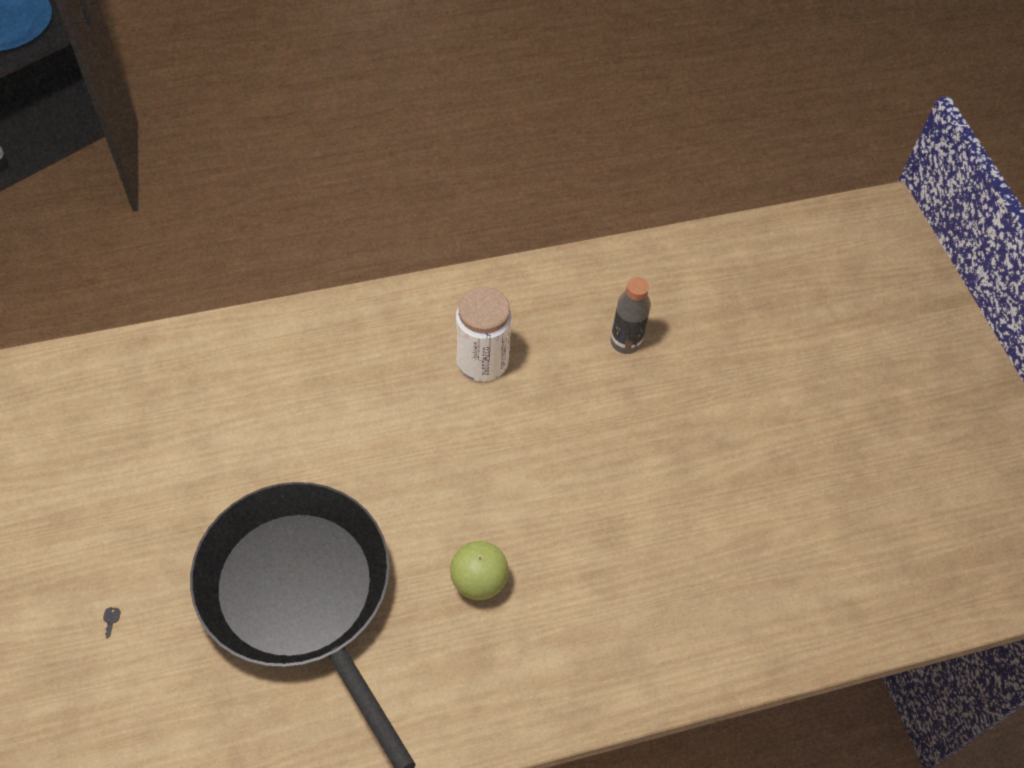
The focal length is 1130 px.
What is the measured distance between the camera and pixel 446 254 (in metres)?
2.792

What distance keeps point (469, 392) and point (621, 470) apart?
23.8cm

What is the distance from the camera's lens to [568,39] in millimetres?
3226

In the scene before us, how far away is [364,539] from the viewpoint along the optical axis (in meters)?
1.433

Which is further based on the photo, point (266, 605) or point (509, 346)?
point (509, 346)

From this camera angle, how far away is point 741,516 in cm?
149.0

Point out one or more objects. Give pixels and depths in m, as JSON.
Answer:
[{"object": "bottle", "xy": [631, 317], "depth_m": 1.545}, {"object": "pan", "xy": [296, 585], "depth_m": 1.410}]

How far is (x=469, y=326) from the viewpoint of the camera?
58.34 inches

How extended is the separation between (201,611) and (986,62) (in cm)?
282.9

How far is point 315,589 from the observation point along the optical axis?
55.42 inches

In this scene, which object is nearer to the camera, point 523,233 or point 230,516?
point 230,516

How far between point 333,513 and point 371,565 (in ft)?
0.284

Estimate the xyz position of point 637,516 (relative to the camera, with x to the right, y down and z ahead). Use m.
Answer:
(0.164, 0.174, 1.484)

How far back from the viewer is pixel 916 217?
5.843ft

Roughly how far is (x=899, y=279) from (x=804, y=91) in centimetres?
159.7

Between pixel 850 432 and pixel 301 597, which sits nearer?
pixel 301 597

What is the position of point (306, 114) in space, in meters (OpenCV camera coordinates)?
(-0.549, -0.720, 3.027)

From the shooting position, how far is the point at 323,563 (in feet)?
4.681
